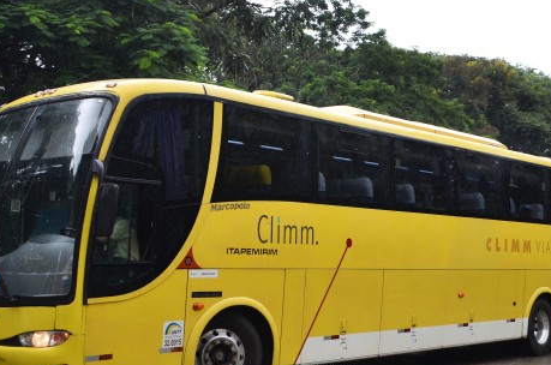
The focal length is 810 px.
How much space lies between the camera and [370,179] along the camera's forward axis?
35.5 feet

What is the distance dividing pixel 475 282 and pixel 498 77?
37.4 meters

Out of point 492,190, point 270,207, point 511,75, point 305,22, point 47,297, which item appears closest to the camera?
point 47,297

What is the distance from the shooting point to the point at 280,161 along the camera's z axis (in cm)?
960

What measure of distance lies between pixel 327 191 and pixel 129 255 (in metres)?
3.05

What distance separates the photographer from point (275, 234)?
9.45 meters

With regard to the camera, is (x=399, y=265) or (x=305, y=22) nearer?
(x=399, y=265)

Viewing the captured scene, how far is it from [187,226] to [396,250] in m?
3.74

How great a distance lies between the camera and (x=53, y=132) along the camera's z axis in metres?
8.30

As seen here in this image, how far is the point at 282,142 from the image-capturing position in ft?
31.8

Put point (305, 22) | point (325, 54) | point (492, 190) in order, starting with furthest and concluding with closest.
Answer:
point (325, 54)
point (305, 22)
point (492, 190)

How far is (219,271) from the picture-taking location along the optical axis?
8.79 metres

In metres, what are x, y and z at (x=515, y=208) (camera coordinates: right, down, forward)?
(4.05, 0.44, 13.66)

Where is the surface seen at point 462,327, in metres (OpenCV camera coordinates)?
(2.87, 2.22, 12.37)

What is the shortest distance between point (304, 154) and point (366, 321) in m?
2.44

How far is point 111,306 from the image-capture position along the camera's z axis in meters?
7.75

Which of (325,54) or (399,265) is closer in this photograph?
(399,265)

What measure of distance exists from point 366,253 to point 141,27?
258 inches

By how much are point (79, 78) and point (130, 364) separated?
7.59 m

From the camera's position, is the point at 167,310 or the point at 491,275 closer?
the point at 167,310

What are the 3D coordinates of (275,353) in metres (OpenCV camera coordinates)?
(0.00, 1.98, 9.35)

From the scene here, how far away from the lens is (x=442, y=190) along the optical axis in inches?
477

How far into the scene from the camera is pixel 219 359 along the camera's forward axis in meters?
8.81
